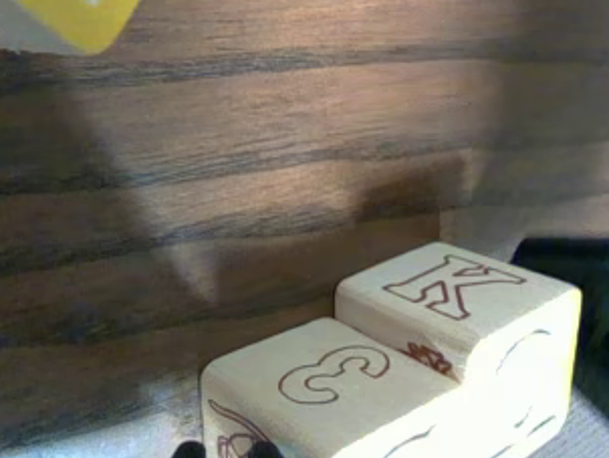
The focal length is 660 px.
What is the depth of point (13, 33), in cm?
6.2
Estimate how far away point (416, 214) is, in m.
0.13
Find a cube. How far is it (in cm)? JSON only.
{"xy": [476, 315], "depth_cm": 10.4}
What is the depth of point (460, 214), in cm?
13.7
